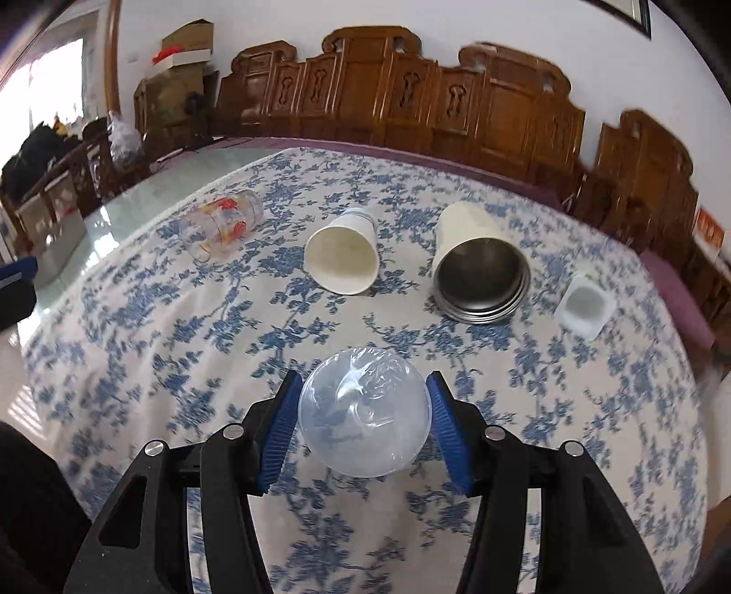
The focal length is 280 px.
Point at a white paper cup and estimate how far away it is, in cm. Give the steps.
Location: (341, 254)
Edges: (303, 256), (376, 248)
Size in pixels = √((376 - 303)² + (256 - 248)²) = 73 px
Actual size ≈ 6.8 cm
Depth = focal length × actual size / size in pixels = 280 × 6.8 / 73 = 26.1 cm
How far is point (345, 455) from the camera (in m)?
0.097
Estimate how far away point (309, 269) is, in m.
0.265
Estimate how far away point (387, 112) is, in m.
1.086
